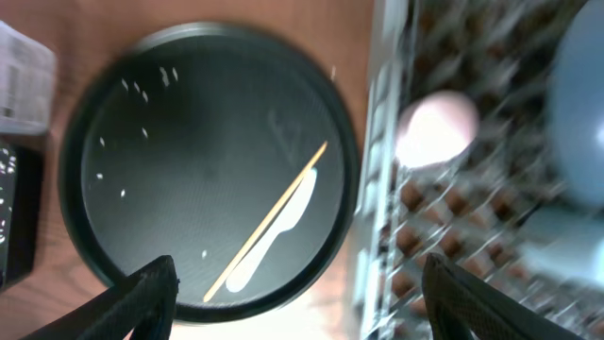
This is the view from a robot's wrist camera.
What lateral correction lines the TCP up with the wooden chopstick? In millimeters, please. For the wooden chopstick: 7 millimeters to the left.
